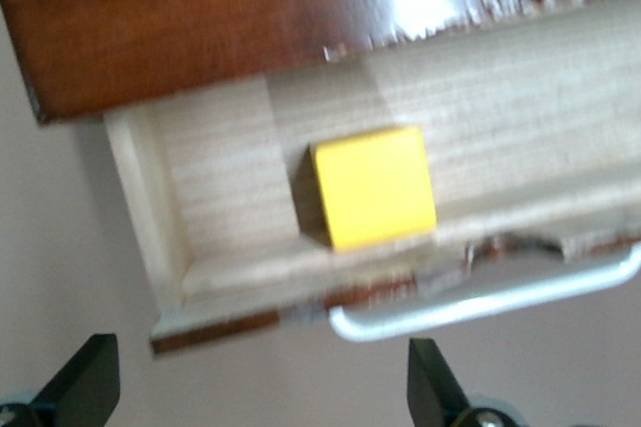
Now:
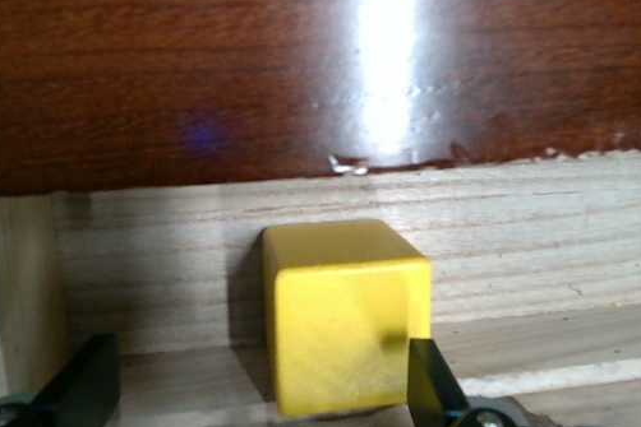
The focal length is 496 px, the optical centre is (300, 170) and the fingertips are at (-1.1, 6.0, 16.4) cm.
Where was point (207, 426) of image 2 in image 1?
[289, 270]
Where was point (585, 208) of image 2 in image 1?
[556, 88]
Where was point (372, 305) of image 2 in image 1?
[384, 166]
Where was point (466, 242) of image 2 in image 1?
[464, 129]
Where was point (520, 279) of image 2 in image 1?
[514, 152]
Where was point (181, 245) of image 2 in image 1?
[254, 162]
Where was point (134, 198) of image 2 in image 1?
[217, 132]
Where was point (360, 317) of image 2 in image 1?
[377, 176]
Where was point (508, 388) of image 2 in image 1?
[503, 220]
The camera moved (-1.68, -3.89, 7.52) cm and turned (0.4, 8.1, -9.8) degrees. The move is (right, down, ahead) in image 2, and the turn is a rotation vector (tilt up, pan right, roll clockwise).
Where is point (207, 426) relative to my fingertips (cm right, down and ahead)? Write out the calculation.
Same point in image 1: (289, 270)
Lens distortion: small
With the camera's turn undone = (289, 270) rotated by (-0.4, -8.1, 9.8) degrees = (201, 266)
Parallax in y = 266 - 426 = -160 px
Pixels from centre = 266 - 170 = 96 px
Depth = (focal length × move down - pixels from centre × move ahead) / parallax = (496 × (-3.89) - 96 × 7.52) / (-160) = (-1929.44 - 721.92) / (-160) = -2651.36 / (-160) = 16.6 cm
Right of the camera ≈ -3.2 cm
Down from the camera ≈ 8.7 cm
From the fingertips = (right, down, depth) - fingertips = (-3.2, 8.7, 16.6) - (-1.1, 6.0, 16.4) = (-2.1, 2.7, 0.2) cm
Between the fingers? no
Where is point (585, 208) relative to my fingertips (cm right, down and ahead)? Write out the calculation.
Same point in image 1: (556, 88)
Lens distortion: small
With the camera's turn undone = (556, 88) rotated by (-0.4, -8.1, 9.8) degrees = (482, 133)
Parallax in x = 482 - 585 = -103 px
Pixels from centre = 482 - 300 = 182 px
Depth = (focal length × move right - pixels from centre × move ahead) / parallax = (496 × (-1.68) - 182 × 7.52) / (-103) = (-833.28 - 1368.64) / (-103) = -2201.92 / (-103) = 21.4 cm
Right of the camera = (x - centre x) × depth / focal length = (585 - 300) × 21.4 / 496 = 12.3 cm
Down from the camera = (y - centre y) × depth / focal length = (208 - 170) × 21.4 / 496 = 1.6 cm
From the fingertips = (right, down, depth) - fingertips = (12.3, 1.6, 21.4) - (-1.1, 6.0, 16.4) = (13.4, -4.4, 5.0) cm
Between the fingers? no
